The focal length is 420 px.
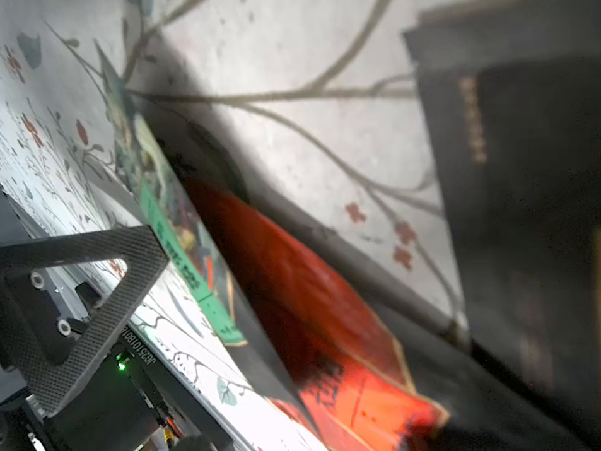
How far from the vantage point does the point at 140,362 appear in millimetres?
296

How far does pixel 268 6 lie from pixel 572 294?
0.055m

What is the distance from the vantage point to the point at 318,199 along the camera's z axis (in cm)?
7.8

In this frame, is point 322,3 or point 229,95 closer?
point 322,3

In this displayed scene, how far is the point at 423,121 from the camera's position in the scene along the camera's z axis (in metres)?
0.055

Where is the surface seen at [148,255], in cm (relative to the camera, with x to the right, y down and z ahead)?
(-5.4, 1.0, 15.2)

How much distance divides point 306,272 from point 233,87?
37 mm

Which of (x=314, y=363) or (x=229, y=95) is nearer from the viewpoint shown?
(x=229, y=95)

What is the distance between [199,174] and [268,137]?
0.034 meters

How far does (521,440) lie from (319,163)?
0.175ft

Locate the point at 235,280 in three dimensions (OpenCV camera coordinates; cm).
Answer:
(-1.6, 1.2, 10.3)

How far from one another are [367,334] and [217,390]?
147mm

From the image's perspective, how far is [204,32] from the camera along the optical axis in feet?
0.256

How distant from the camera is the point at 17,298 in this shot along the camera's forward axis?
6.50 inches

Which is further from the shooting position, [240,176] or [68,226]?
[68,226]

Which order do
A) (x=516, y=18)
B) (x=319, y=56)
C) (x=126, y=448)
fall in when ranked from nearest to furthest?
(x=516, y=18), (x=319, y=56), (x=126, y=448)

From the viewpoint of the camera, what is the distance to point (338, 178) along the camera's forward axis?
0.235 ft

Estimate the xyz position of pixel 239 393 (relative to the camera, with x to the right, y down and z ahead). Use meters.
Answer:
(-0.026, 0.067, 0.185)

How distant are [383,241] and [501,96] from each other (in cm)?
3.1

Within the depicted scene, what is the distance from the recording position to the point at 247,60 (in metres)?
0.073

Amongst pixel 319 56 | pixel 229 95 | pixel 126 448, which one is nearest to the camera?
pixel 319 56

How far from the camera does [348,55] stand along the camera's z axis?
0.058 meters

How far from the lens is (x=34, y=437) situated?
284 mm
